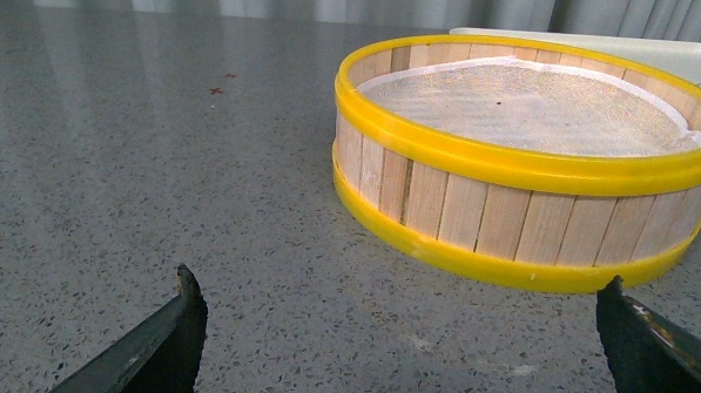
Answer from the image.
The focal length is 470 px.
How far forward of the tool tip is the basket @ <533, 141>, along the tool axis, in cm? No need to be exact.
19 centimeters.
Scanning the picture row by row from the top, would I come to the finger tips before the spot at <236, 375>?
Yes.
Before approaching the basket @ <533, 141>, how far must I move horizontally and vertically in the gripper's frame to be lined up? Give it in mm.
102 millimeters right, then 41 millimeters down.
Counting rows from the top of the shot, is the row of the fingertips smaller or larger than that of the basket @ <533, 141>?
Larger.
